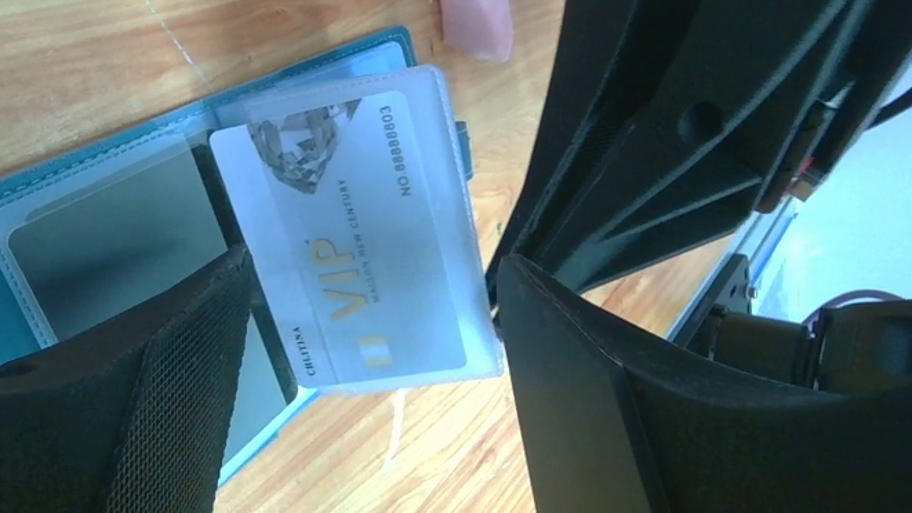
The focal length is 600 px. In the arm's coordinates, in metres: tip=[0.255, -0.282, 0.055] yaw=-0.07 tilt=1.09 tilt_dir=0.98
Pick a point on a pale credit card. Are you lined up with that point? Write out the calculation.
Pale credit card: pixel (323, 167)
Going straight down, the gripper lands at: (346, 257)
Offset right in the image ~ -0.008 m
Offset up in the image ~ 0.024 m
Image right, in the arm's axes = (cos(yaw), sin(yaw)) = (cos(-0.07), sin(-0.07)) = (0.998, -0.070)
Image up, in the arm's axes = (-sin(yaw), cos(yaw)) = (0.070, 0.998)
Move = offset right * image right + offset up * image up = -0.008 * (0.998, -0.070) + 0.024 * (0.070, 0.998) = (-0.006, 0.025) m
Target = tip + move = (0.255, -0.282) + (-0.006, 0.025) = (0.249, -0.257) m
Distance to move = sqrt((-0.006)**2 + 0.025**2) = 0.026 m
Lined up (within 0.02 m)? 0.026 >= 0.02, so no
